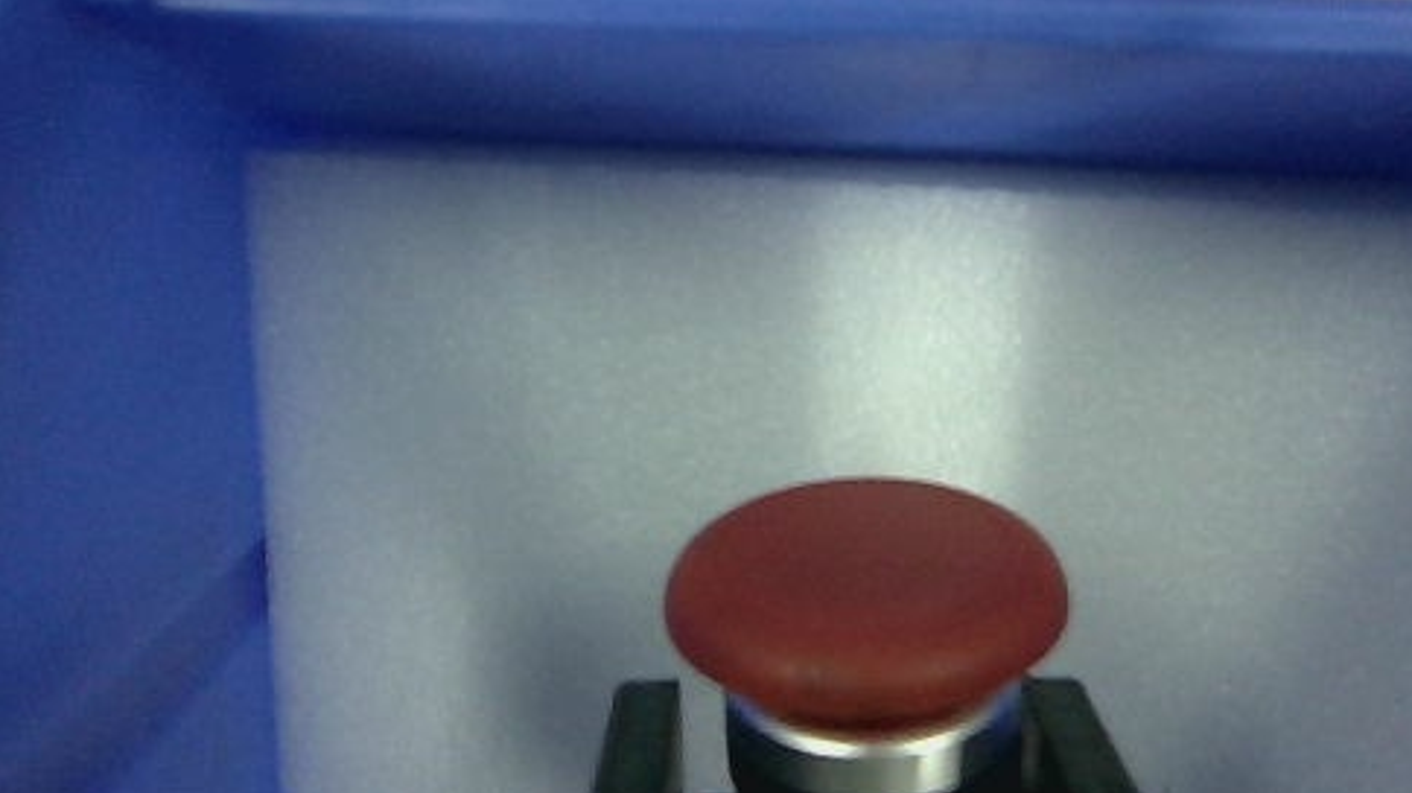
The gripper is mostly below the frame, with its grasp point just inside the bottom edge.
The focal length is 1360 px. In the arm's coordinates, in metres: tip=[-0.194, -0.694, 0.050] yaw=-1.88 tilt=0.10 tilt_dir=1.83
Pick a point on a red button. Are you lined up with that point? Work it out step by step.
Red button: at (853, 607)
Where the gripper would land: (846, 762)
Error right in the image: about 0.001 m
Error up in the image: about 0.028 m
Image right, in the arm's axes = (cos(yaw), sin(yaw)) = (cos(-1.88), sin(-1.88)) = (-0.304, -0.953)
Image up, in the arm's axes = (-sin(yaw), cos(yaw)) = (0.953, -0.304)
Move = error right * image right + error up * image up = 0.001 * (-0.304, -0.953) + 0.028 * (0.953, -0.304) = (0.026, -0.009) m
Goal = tip + move = (-0.194, -0.694) + (0.026, -0.009) = (-0.168, -0.703) m
Length of the move = sqrt(0.026^2 + (-0.009)^2) = 0.028 m
Lined up (within 0.02 m)? 0.028 >= 0.02, so no
